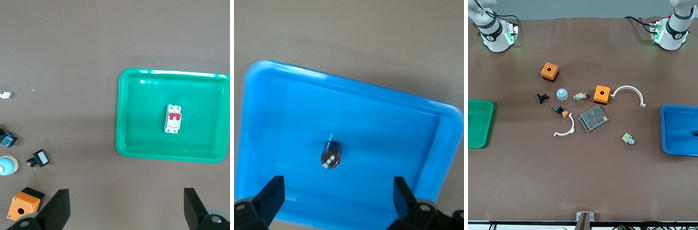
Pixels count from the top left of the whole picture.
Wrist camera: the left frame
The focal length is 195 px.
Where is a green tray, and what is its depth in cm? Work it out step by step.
Position in the image: (128, 145)
Edge pixels: (172, 160), (178, 71)
Span in pixels = sqrt((178 - 172)^2 + (160 - 71)^2) = 89 px
Physical span ≈ 26.0 cm
Distance from the camera = focal length * physical span / span in pixels = 195 * 26.0 / 89 = 57.0 cm
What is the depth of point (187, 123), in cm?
59.0
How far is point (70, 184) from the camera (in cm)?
64.5
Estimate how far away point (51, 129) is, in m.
0.617
